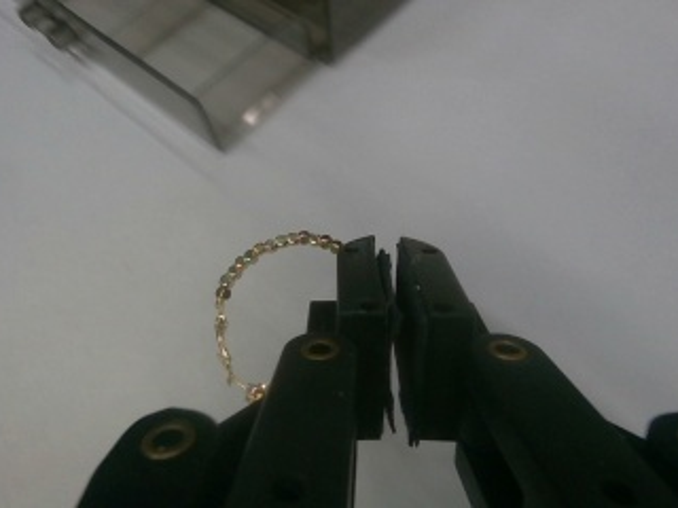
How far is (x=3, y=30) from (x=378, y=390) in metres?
0.288

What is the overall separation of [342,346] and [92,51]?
0.221 m

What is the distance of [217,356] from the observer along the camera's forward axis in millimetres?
160

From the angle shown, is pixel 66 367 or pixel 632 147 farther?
pixel 632 147

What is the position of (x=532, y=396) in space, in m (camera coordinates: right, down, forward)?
(0.027, 0.020, 0.063)

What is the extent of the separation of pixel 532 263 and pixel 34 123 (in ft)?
0.749

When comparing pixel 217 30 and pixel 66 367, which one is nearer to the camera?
pixel 66 367

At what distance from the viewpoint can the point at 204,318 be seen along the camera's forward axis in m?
0.167

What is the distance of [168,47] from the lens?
0.232m

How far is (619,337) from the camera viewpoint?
0.514ft

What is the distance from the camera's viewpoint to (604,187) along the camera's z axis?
7.26 inches

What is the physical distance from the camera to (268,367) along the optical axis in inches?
6.21

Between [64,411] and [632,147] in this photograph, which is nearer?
[64,411]

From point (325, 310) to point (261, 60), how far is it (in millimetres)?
142

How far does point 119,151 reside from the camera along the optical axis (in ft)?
0.669

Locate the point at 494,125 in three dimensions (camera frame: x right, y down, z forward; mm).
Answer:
(68, -56, 201)

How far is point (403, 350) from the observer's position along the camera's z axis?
0.088 metres
